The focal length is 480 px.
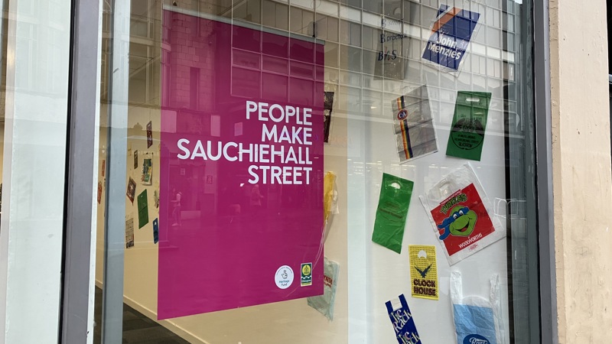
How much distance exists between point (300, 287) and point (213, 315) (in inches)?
17.7

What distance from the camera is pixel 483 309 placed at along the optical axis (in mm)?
2199

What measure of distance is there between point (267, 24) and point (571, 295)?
1.74 metres

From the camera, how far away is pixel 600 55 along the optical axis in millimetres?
2211

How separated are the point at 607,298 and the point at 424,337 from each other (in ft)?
2.85

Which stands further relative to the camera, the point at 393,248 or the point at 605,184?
the point at 393,248

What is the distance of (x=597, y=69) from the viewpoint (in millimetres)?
2184

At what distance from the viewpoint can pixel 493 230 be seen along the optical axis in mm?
2156

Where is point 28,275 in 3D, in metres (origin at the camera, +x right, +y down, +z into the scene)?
(-0.59, 0.22, 1.00)

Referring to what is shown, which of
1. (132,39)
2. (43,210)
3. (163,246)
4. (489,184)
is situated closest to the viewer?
(43,210)

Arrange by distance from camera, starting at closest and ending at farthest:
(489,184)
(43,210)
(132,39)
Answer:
1. (43,210)
2. (132,39)
3. (489,184)

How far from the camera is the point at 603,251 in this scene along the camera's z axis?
7.04 ft

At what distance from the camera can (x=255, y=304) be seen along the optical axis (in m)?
2.08

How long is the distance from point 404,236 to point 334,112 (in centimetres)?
78

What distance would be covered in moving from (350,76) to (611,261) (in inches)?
63.3

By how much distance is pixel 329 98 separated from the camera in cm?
253

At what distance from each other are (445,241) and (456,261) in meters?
0.11

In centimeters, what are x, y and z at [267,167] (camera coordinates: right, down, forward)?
(-17, -2, 207)

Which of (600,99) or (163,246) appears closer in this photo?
(163,246)

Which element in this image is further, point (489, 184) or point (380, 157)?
point (380, 157)

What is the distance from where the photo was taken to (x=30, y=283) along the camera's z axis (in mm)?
1005

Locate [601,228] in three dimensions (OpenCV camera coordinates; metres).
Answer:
(1.33, 0.25, 2.14)

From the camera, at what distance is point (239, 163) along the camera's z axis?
1.95 metres
